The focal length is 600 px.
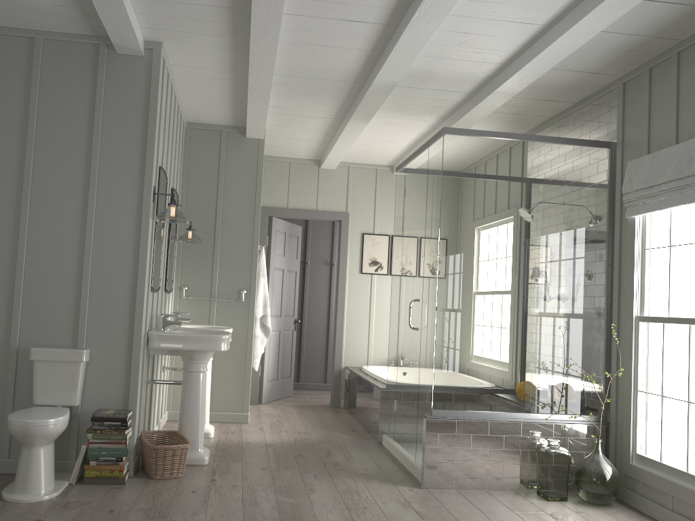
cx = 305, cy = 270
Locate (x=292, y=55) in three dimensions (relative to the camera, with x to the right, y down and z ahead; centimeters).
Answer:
(-8, -143, 399)

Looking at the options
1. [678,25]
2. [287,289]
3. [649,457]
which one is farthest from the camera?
[287,289]

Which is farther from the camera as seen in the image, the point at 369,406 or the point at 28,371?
the point at 369,406

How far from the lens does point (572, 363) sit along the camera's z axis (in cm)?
401

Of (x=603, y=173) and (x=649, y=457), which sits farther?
(x=603, y=173)

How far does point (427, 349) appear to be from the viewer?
160 inches

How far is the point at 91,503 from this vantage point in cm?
323

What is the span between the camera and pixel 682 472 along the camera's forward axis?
3317mm

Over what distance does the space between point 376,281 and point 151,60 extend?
12.3 feet

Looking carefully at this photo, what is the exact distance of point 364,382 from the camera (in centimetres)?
574

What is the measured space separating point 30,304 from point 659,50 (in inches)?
164

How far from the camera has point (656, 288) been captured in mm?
3670

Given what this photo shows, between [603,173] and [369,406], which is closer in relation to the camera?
[603,173]

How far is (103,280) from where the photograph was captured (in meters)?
3.79

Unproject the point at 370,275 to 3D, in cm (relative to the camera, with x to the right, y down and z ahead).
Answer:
(74, 6, 683)

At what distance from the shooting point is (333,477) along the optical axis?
156 inches

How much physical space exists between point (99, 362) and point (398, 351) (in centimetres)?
228

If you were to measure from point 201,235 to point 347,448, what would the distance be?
7.68 ft

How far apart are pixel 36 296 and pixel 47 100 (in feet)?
4.07

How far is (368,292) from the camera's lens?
6.81 meters

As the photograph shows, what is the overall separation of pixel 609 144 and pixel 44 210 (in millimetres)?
3770

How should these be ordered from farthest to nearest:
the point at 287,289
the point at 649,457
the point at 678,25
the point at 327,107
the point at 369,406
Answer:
the point at 287,289, the point at 369,406, the point at 327,107, the point at 649,457, the point at 678,25

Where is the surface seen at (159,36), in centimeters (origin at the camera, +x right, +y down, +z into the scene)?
(-92, -148, 381)
